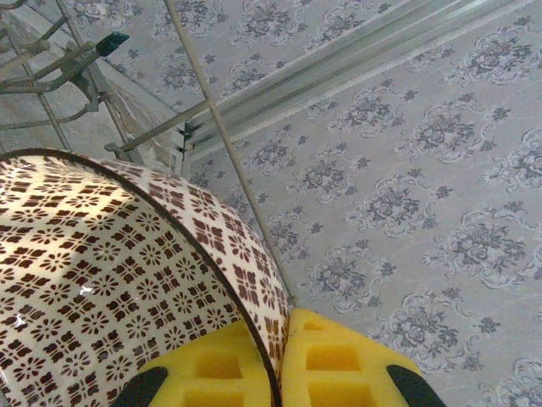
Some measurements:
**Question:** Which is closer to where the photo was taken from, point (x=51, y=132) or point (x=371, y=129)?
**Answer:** Point (x=51, y=132) is the nearer one.

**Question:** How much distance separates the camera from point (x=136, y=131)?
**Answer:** 0.37 m.

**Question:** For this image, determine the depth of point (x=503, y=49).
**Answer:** Around 0.31 m.

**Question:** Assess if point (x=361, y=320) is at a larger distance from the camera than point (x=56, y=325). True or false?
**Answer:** True.

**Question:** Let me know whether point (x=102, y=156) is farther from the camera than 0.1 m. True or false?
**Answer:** True.

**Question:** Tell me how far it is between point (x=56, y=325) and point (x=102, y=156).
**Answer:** They're about 0.23 m apart.

